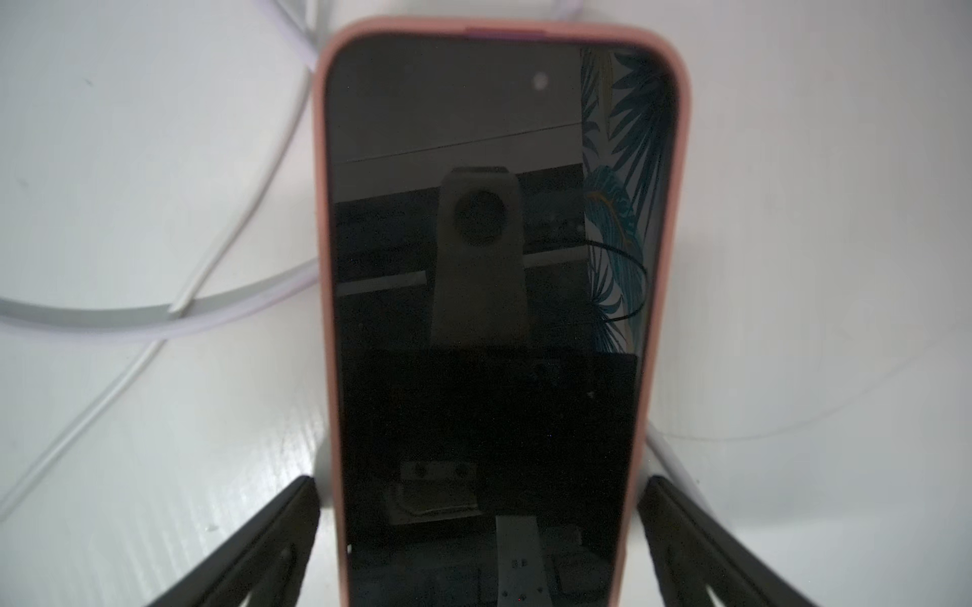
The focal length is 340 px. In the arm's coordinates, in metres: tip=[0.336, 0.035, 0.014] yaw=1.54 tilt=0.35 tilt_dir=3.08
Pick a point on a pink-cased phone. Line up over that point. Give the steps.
Pink-cased phone: pixel (558, 32)
Spot straight below the gripper: (480, 494)
Offset right in the image ≈ 0.016 m
Offset up in the image ≈ 0.106 m
Image right, in the arm's axes = (cos(yaw), sin(yaw)) = (cos(1.54), sin(1.54)) = (0.031, 1.000)
Image up, in the arm's axes = (-sin(yaw), cos(yaw)) = (-1.000, 0.031)
Move = offset right * image right + offset up * image up = 0.016 * (0.031, 1.000) + 0.106 * (-1.000, 0.031) = (-0.106, 0.019) m
New position = tip + move = (0.336, 0.035) + (-0.106, 0.019) = (0.230, 0.054) m
Length of the move = sqrt((-0.106)^2 + 0.019^2) = 0.108 m
Lined up before moving (within 0.02 m)? 0.108 >= 0.02, so no
